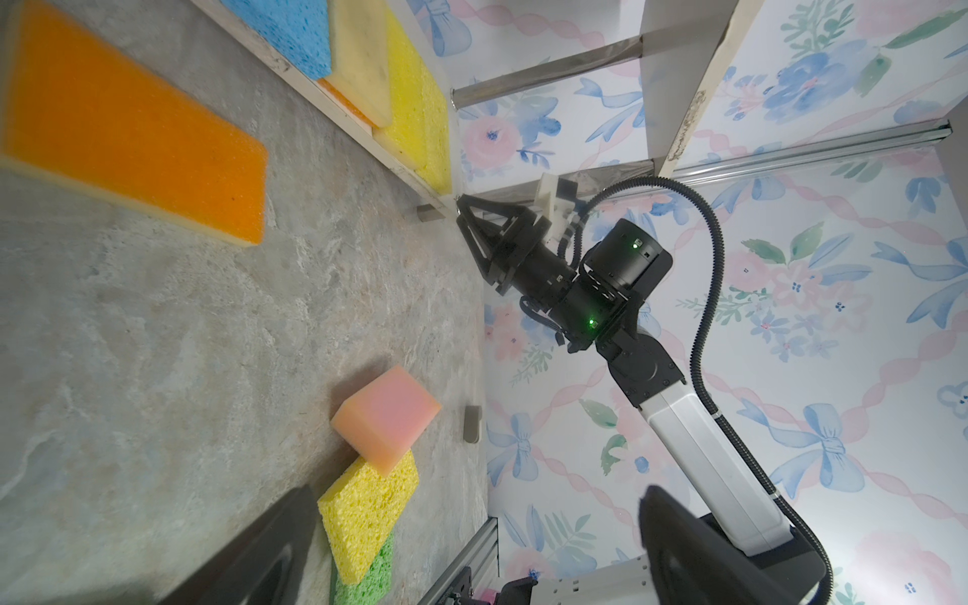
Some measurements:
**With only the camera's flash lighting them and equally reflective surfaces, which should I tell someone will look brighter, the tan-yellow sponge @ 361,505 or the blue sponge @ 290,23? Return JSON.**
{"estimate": "the blue sponge"}

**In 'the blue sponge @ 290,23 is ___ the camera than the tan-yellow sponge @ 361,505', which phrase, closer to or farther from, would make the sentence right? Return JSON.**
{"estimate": "closer to"}

